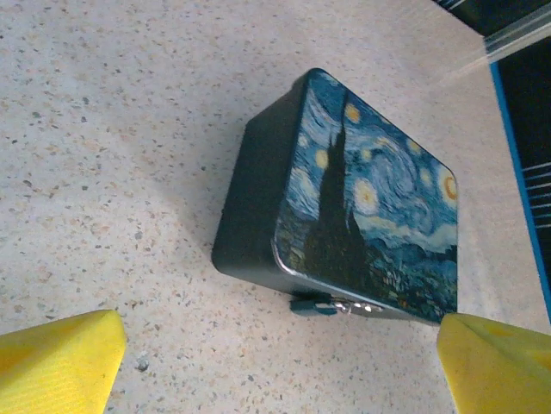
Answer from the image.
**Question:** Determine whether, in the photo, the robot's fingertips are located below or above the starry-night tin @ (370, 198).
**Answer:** The robot's fingertips appear below the starry-night tin @ (370, 198) in the photo.

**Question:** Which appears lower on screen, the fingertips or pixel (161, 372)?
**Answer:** In the picture, pixel (161, 372) appears lower than the fingertips.

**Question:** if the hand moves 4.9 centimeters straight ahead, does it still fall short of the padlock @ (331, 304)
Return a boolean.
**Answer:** true

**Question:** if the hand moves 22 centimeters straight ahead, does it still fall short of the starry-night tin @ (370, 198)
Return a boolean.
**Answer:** false

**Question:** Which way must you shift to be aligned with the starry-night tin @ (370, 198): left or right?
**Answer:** Compared with the jaws, the starry-night tin @ (370, 198) is off to the right.

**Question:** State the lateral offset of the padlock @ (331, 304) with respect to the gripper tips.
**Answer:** Centering the tool tip on the padlock @ (331, 304) calls for a sideways translation of 3.4 centimeters to the right.

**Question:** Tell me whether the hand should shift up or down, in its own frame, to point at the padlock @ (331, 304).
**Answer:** For pointing at the padlock @ (331, 304), the required vertical shift in the end effector's frame is down.

